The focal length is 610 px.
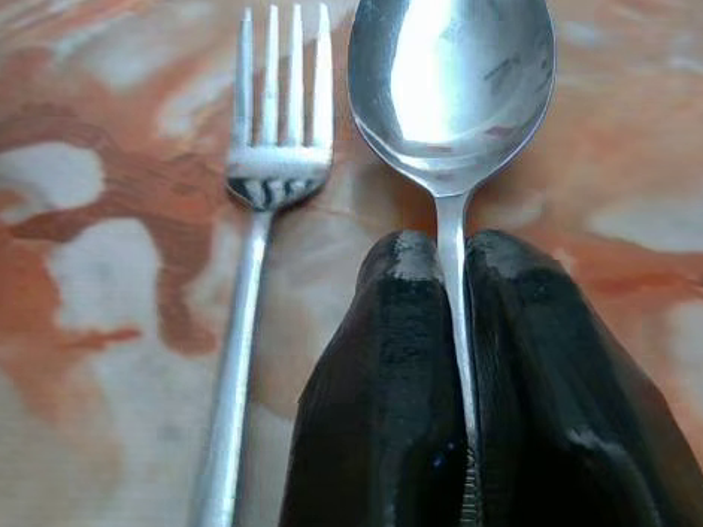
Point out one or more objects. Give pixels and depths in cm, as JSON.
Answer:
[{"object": "fork", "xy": [269, 150], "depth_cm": 13.8}, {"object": "spoon", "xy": [452, 52], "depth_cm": 13.4}]

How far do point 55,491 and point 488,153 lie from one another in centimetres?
10.4

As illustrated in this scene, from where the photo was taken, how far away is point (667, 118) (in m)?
0.15

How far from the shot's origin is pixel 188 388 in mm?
106

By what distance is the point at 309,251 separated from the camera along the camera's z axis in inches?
4.86

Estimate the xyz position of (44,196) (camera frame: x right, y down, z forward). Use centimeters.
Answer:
(-7.1, -1.5, 13.9)

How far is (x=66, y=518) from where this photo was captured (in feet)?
0.30

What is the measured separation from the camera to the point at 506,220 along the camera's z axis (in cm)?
12.8

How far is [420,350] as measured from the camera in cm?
6.3

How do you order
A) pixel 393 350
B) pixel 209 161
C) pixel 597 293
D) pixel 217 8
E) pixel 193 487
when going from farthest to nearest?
pixel 217 8, pixel 209 161, pixel 597 293, pixel 193 487, pixel 393 350

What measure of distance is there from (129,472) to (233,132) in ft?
0.26

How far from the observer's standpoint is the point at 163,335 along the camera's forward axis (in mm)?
114

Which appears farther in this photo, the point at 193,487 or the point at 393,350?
the point at 193,487

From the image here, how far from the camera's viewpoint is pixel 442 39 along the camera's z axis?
0.439 ft

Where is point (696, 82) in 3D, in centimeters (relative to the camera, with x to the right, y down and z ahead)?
(9.0, -4.7, 15.7)

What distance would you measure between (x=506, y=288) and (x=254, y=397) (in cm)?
5.1

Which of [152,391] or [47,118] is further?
[47,118]

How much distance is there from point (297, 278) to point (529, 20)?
7.6 centimetres
